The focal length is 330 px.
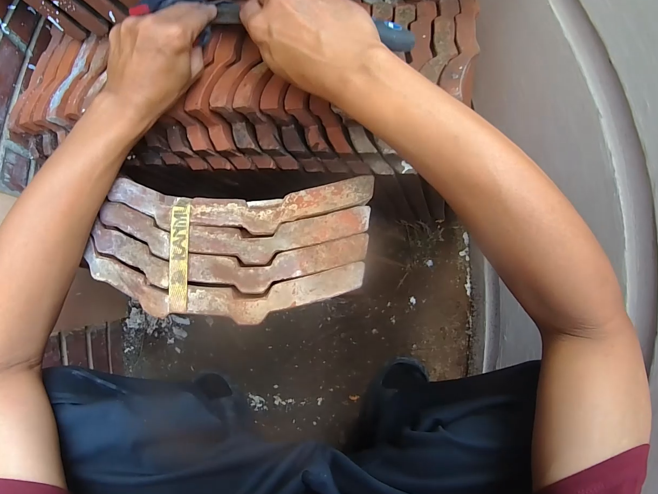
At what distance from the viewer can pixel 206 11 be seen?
0.219 m

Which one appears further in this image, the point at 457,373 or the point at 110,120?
the point at 457,373

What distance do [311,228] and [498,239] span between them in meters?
0.137

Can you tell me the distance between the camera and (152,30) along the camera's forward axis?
178 mm

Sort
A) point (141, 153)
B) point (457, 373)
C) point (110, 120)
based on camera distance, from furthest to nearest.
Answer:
point (457, 373) > point (141, 153) > point (110, 120)

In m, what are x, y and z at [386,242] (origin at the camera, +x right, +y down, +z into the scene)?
(0.100, -0.006, 0.573)

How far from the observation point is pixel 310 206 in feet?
0.833

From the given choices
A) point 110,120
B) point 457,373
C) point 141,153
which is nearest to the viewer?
point 110,120

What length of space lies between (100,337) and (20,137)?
0.345 m

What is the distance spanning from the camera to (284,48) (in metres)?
0.204

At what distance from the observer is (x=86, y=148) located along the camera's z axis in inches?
7.24

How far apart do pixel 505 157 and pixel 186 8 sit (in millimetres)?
263

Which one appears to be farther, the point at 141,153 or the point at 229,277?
the point at 141,153

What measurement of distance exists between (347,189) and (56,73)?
1.107 feet

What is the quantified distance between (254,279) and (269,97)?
0.163 meters

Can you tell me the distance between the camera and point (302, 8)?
0.191 m

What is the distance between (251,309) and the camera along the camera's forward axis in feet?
0.795

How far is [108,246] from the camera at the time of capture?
23.1 centimetres

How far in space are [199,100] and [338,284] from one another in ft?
0.660

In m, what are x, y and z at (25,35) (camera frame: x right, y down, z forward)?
(-0.364, -0.254, 0.212)

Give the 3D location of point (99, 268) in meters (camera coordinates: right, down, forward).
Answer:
(-0.187, 0.024, 0.228)

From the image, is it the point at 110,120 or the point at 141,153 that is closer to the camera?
the point at 110,120

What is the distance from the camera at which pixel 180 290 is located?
0.234 metres
